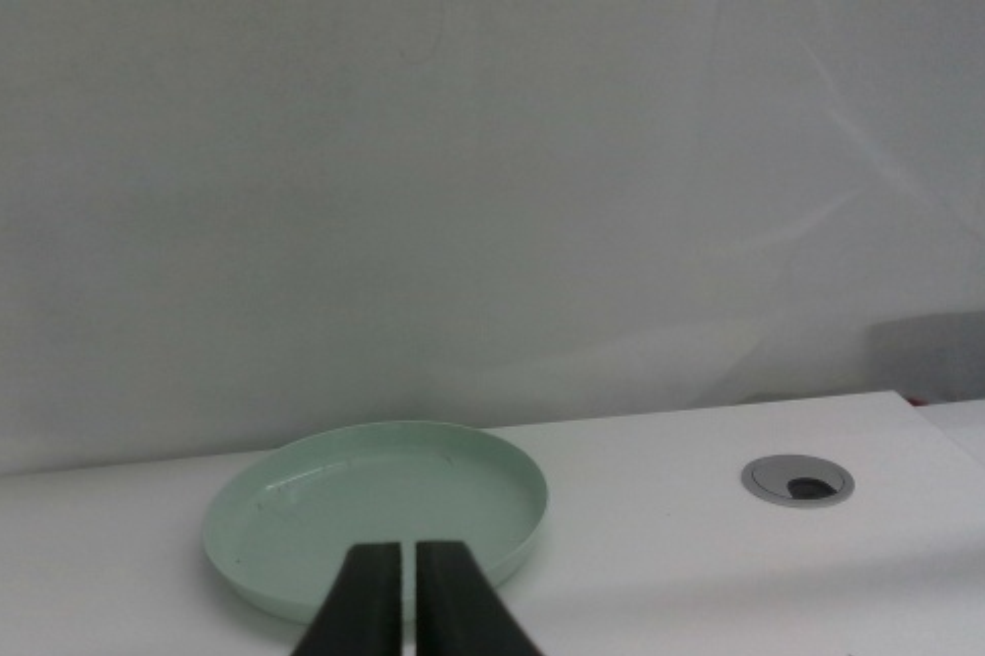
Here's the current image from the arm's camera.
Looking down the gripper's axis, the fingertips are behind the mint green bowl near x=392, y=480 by 39.1 cm.
